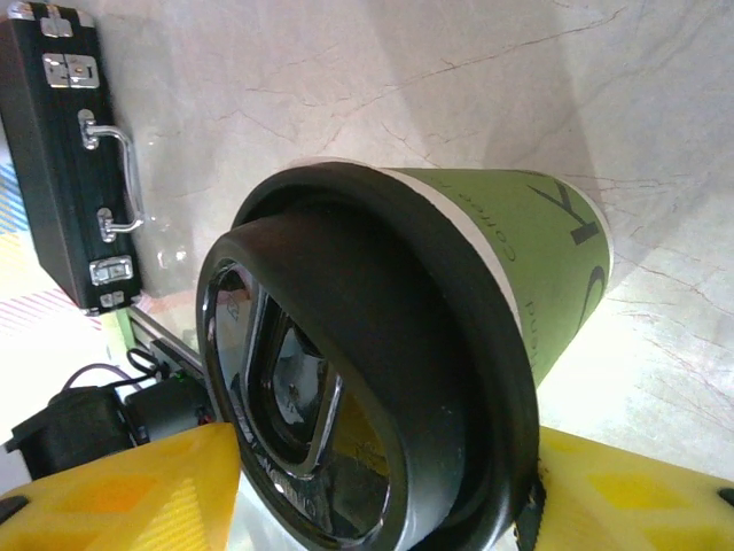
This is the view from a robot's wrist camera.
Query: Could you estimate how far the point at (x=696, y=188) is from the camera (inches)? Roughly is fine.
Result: about 5 in
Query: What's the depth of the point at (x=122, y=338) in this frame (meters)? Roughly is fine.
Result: about 0.59 m
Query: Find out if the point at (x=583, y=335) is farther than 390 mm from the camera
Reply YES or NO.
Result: NO
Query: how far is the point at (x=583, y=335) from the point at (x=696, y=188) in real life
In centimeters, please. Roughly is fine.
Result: about 6 cm
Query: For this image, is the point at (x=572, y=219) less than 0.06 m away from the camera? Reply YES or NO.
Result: NO
